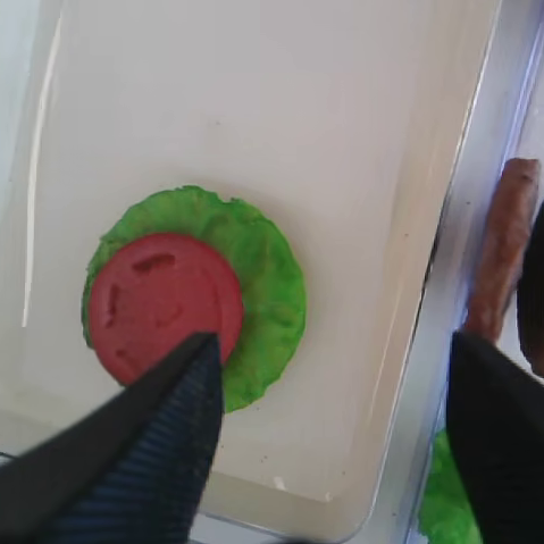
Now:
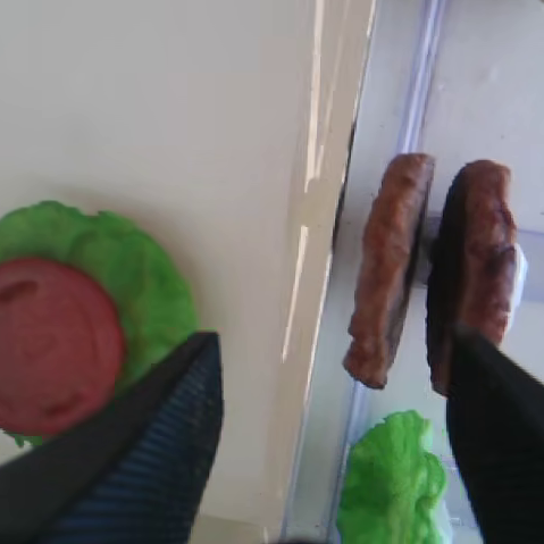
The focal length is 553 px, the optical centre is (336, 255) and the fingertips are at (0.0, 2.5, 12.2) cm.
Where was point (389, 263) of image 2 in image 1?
[511, 244]
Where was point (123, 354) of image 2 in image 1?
[241, 328]
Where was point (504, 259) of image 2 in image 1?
out of view
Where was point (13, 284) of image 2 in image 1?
[152, 256]
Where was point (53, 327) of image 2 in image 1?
[183, 297]
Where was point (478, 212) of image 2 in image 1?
out of view
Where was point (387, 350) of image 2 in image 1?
[500, 325]
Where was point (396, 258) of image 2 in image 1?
[519, 239]
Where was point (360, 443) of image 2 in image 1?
[441, 434]
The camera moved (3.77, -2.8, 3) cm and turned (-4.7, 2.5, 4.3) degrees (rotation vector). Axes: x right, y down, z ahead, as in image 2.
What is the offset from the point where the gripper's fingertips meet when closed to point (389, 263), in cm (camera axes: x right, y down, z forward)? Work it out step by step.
Same point in image 1: (511, 244)
Lens distortion: small
With the camera's turn undone = (511, 244) rotated by (4.7, -2.5, -4.3) degrees = (483, 187)
Parallax in x = 483 - 389 = 94 px
Pixels from centre = 483 - 336 = 147 px
Depth = (focal length · move right - pixels from centre · move ahead) / parallax = (553 · 3.77 - 147 · 3) / 94 = (2084.81 - 441) / 94 = 1643.81 / 94 = 17.5 cm
Right of the camera = (x - centre x) · depth / focal length = (389 - 336) · 17.5 / 553 = 1.7 cm
Down from the camera = (y - centre y) · depth / focal length = (263 - 255) · 17.5 / 553 = 0.3 cm
Offset = (right, down, depth) - fingertips = (1.7, 0.3, 17.5) - (0.0, 2.5, 12.2) = (1.7, -2.2, 5.3) cm
Would closing now pinch that exact spot? no
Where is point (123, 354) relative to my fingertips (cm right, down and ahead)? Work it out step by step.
Same point in image 1: (241, 328)
Lens distortion: small
With the camera's turn undone = (241, 328) rotated by (4.7, -2.5, -4.3) degrees = (221, 290)
Parallax in x = 221 - 123 = 98 px
Pixels from centre = 221 - 336 = -115 px
Depth = (focal length · move right - pixels from centre · move ahead) / parallax = (553 · 3.77 - (-115) · 3) / 98 = (2084.81 - (-345)) / 98 = 2429.81 / 98 = 24.8 cm
Right of the camera = (x - centre x) · depth / focal length = (123 - 336) · 24.8 / 553 = -9.6 cm
Down from the camera = (y - centre y) · depth / focal length = (354 - 255) · 24.8 / 553 = 4.4 cm
Offset = (right, down, depth) - fingertips = (-9.6, 4.4, 24.8) - (0.0, 2.5, 12.2) = (-9.6, 1.9, 12.6) cm
Would closing now pinch that exact spot? no
